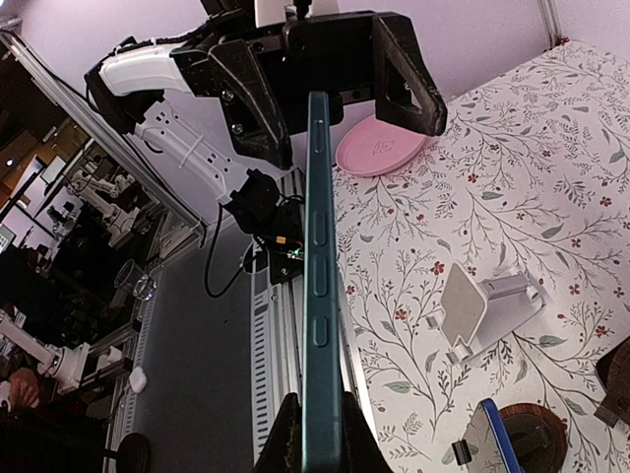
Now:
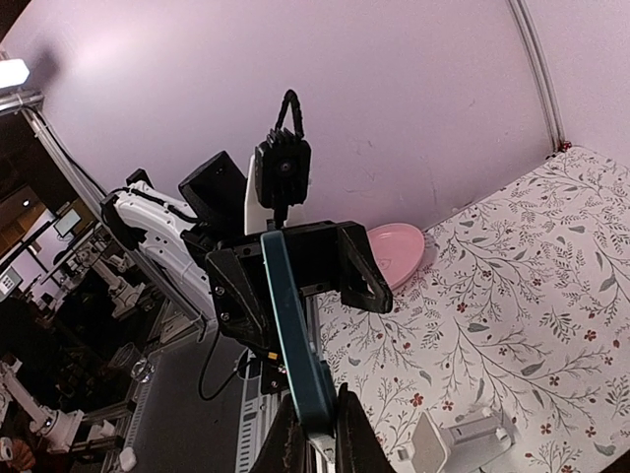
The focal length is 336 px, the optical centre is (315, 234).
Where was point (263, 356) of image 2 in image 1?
[271, 243]
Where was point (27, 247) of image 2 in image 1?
[15, 203]
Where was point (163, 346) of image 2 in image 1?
[164, 261]
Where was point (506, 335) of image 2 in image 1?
[521, 201]
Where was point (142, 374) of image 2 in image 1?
[144, 292]
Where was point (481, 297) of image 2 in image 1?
[492, 168]
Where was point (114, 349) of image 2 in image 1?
[114, 288]
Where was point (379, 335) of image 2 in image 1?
[390, 210]
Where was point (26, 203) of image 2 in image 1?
[9, 162]
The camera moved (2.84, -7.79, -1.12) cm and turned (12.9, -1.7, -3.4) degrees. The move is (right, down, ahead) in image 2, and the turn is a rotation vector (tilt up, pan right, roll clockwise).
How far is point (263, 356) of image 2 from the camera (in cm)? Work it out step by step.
Same point in image 1: (271, 243)
Lens distortion: too large to triangulate
Depth by eye ≈ 61.0 cm
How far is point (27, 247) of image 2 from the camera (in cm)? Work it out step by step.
Same point in image 1: (15, 203)
Lens distortion: too large to triangulate
Depth by eye ≈ 293.2 cm
